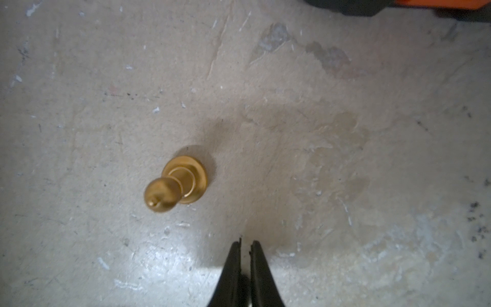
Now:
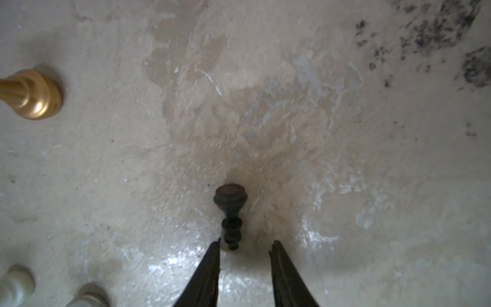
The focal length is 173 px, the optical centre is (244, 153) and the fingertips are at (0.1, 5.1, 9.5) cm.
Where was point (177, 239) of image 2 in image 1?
out of view
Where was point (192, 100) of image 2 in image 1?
[325, 222]
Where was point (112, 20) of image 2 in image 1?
[275, 131]
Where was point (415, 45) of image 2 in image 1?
out of view
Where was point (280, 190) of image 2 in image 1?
out of view
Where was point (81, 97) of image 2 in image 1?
[224, 188]
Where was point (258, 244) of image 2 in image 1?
out of view
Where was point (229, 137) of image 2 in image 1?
[347, 263]
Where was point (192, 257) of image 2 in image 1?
out of view
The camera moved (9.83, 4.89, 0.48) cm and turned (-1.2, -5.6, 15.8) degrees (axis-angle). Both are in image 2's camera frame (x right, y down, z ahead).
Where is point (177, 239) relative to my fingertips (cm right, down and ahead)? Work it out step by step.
Same point in image 1: out of view, so can't triangulate
Depth by eye ≈ 10.3 cm
Right of the camera ≈ -4.0 cm
Down from the camera ≈ 4.8 cm
Offset = (right, down, depth) − fingertips = (-4.0, 4.8, 10.3) − (0.1, 5.1, 9.5) = (-4.1, -0.3, 0.8) cm
If I closed now, would that point be between the fingertips? maybe
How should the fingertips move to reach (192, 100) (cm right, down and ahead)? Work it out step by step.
Same point in image 1: (325, 222)
Lens distortion: small
Corrected for the turn = (325, 222) rotated by (1.2, 5.6, -15.8) degrees = (362, 194)
Shift in x = 362 − 192 = 170 px
Pixels from centre = 362 − 244 = 118 px
Depth = (focal length × move right − pixels from centre × move ahead) / shift = (173 × 9.83 − 118 × 0.48) / 170 = (1700.59 − 56.64) / 170 = 1643.95 / 170 = 9.7 cm
Right of the camera ≈ -2.9 cm
Down from the camera ≈ -2.8 cm
Offset = (right, down, depth) − fingertips = (-2.9, -2.8, 9.7) − (0.1, 5.1, 9.5) = (-3.0, -7.9, 0.2) cm
If I closed now, would that point be between the fingertips? no
